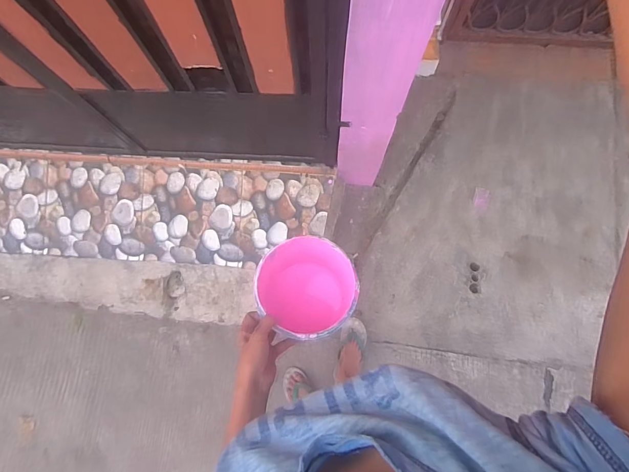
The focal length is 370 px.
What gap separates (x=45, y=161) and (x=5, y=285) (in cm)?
54.8

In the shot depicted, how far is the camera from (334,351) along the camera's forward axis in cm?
141.1

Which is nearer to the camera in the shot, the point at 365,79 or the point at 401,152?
the point at 365,79

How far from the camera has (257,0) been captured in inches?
26.54

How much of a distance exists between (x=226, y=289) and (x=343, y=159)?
692 mm

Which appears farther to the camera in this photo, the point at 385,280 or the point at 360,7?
the point at 385,280

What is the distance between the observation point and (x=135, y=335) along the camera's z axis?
1489 mm

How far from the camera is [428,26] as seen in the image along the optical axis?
0.68 m

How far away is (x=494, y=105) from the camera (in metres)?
1.69

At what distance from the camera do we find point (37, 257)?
1540 mm

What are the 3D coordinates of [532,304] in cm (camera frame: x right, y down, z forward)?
(90.1, 28.5, 151.9)

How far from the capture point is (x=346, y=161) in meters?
1.33

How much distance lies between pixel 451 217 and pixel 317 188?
61.6 cm

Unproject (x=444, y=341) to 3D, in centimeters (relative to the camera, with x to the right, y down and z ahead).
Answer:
(52.4, 42.3, 147.7)

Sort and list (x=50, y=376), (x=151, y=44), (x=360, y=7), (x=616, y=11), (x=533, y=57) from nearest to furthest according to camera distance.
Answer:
(x=616, y=11) → (x=360, y=7) → (x=151, y=44) → (x=50, y=376) → (x=533, y=57)

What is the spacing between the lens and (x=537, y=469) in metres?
0.18

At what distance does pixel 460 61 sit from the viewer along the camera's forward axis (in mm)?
1748

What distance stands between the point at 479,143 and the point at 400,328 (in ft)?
2.95

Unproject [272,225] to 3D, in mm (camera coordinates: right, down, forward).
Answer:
(-170, -42, 1474)

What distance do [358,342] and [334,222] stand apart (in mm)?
498

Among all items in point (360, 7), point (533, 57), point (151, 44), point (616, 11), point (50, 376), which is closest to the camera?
point (616, 11)

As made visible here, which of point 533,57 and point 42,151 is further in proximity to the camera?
point 533,57

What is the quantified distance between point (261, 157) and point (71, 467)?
1.39 meters
